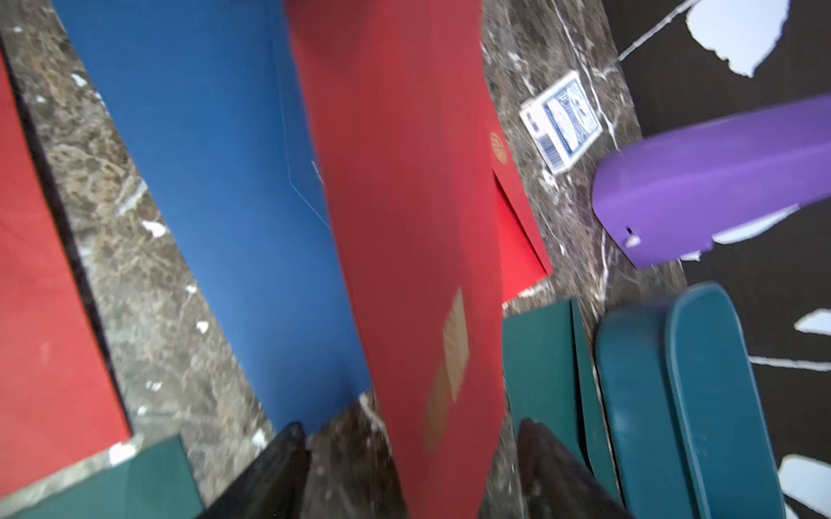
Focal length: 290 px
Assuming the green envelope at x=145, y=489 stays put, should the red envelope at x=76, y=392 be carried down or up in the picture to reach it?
down

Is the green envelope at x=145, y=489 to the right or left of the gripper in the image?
left

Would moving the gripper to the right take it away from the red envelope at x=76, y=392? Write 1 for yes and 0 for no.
1

